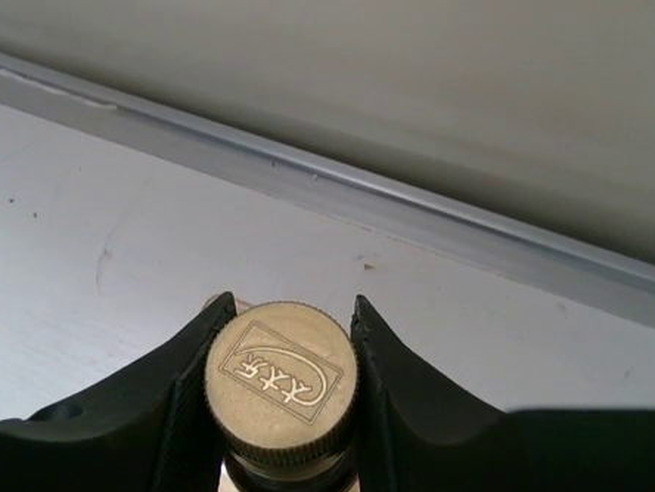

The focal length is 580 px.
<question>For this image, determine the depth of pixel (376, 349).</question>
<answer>about 0.107 metres</answer>
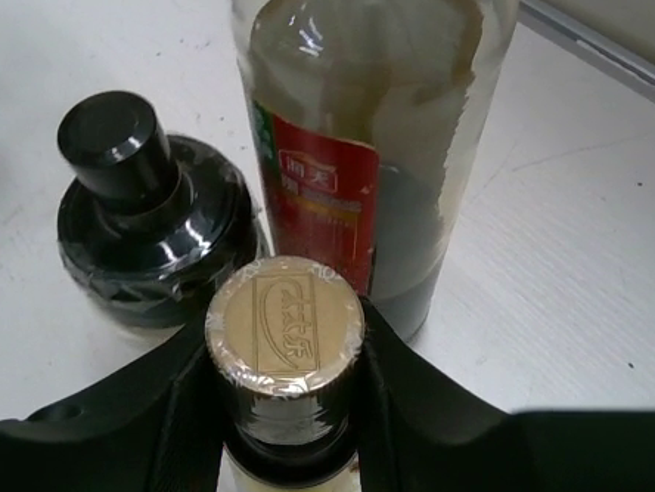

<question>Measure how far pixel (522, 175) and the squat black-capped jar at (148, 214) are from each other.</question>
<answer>about 0.218 metres</answer>
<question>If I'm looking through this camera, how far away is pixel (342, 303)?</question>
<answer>about 0.105 metres</answer>
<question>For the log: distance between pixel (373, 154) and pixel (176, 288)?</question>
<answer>about 0.069 metres</answer>
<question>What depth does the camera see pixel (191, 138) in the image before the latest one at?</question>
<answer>about 0.357 metres</answer>
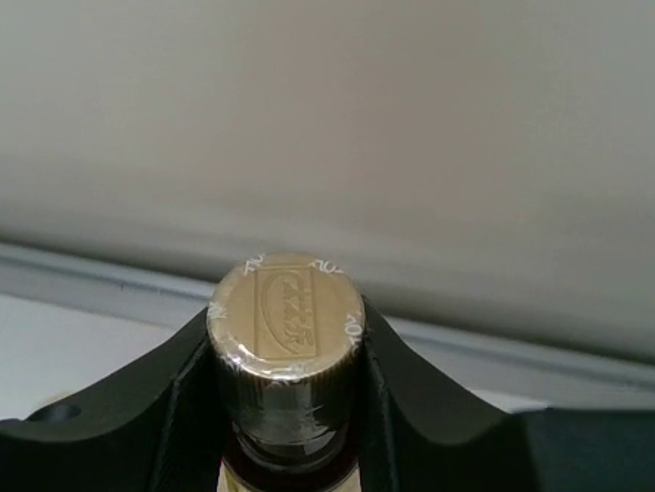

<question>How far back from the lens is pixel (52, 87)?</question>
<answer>about 0.322 metres</answer>
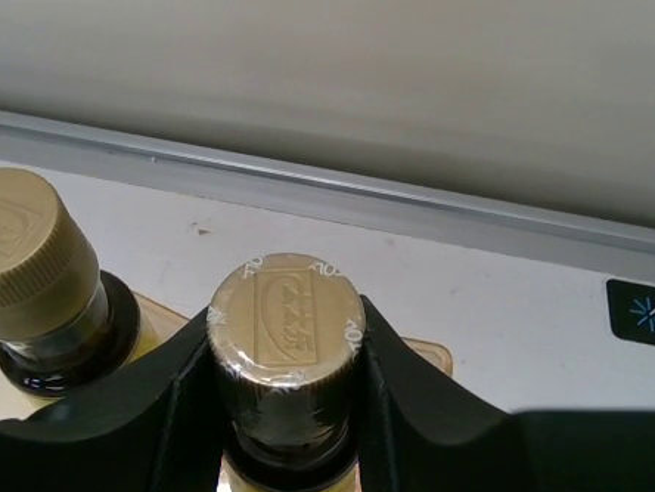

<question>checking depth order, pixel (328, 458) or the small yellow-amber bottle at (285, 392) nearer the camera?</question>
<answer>the small yellow-amber bottle at (285, 392)</answer>
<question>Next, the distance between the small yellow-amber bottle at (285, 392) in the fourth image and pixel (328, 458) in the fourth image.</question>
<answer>about 0.041 metres</answer>
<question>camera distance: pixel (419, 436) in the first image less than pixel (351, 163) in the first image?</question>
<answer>yes</answer>
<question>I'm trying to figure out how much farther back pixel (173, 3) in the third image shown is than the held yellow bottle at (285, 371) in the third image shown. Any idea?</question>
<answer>about 0.181 metres</answer>
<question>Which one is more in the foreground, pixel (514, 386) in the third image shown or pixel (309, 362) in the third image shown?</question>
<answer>pixel (309, 362) in the third image shown</answer>
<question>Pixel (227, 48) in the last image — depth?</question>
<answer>about 0.308 metres</answer>
